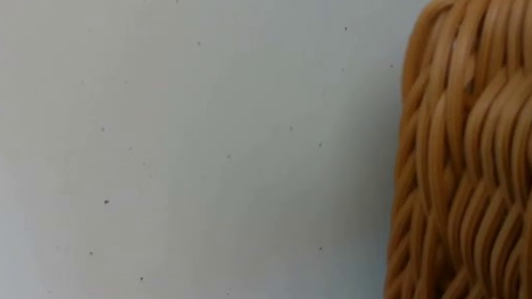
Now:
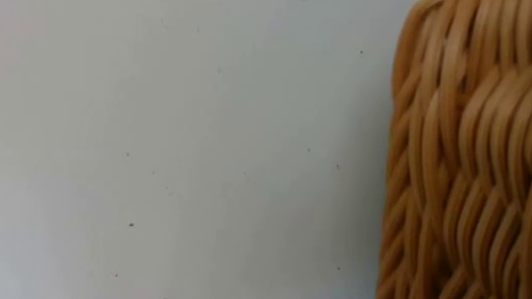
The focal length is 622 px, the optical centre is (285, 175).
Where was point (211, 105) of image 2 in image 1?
[199, 92]
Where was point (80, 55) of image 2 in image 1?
[66, 40]
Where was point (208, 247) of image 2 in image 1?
[195, 236]
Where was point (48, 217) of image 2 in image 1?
[33, 205]
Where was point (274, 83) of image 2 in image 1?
[263, 71]
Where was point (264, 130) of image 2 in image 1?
[253, 118]
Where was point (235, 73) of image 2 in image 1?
[224, 60]
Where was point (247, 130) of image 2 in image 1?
[236, 118]
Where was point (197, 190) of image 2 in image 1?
[185, 179]
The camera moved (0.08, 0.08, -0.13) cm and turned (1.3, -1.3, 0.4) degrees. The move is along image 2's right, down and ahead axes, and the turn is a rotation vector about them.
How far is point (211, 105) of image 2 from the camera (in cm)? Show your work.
Same point in image 1: (199, 92)
Lens distortion: small
Corrected for the turn = (199, 92) rotated by (-1.3, 1.3, -0.4) degrees = (213, 107)
Parallax in x = 213 - 211 = 2 px, too small to triangulate
Estimated depth ≈ 18.9 cm
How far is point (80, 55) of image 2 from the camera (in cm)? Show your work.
Same point in image 1: (66, 40)
Lens distortion: small
Corrected for the turn = (66, 40) rotated by (-1.3, 1.3, -0.4) degrees = (82, 57)
Parallax in x = 82 - 80 = 2 px, too small to triangulate
Estimated depth ≈ 16.5 cm
